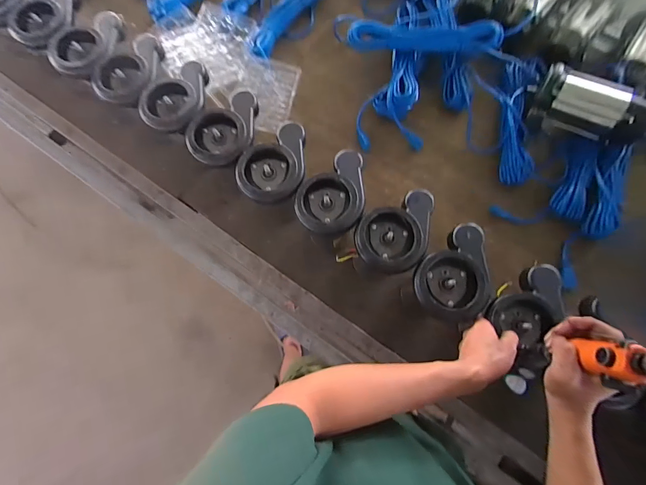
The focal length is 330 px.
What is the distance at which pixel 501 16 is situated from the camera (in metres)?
0.883

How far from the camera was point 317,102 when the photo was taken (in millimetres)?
880

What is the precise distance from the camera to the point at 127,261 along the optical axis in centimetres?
153.1

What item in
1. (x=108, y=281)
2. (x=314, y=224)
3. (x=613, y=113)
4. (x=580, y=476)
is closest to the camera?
(x=580, y=476)

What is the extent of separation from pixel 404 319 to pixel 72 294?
5.192 feet

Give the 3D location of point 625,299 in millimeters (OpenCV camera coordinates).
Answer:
(862, 163, 947)

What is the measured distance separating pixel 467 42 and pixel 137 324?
1.607m

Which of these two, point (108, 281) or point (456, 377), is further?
point (108, 281)

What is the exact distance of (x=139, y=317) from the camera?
4.881 ft

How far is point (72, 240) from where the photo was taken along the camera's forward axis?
5.197ft

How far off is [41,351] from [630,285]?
2305 millimetres

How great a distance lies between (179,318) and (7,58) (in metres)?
1.092

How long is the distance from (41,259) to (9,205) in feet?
1.047

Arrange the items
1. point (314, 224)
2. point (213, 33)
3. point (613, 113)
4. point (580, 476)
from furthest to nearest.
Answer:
point (213, 33) → point (613, 113) → point (314, 224) → point (580, 476)

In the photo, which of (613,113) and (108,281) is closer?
(613,113)

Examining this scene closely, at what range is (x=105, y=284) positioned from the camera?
153.5 cm

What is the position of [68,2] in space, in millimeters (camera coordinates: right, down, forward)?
(-593, -557, 773)

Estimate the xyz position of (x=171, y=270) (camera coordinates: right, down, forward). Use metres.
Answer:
(-0.706, 0.132, 1.551)

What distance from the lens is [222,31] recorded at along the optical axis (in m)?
0.851

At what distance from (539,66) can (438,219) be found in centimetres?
45.5

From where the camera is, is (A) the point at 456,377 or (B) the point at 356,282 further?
(B) the point at 356,282

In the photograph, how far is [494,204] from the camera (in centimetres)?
78.2

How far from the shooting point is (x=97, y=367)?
4.911 ft
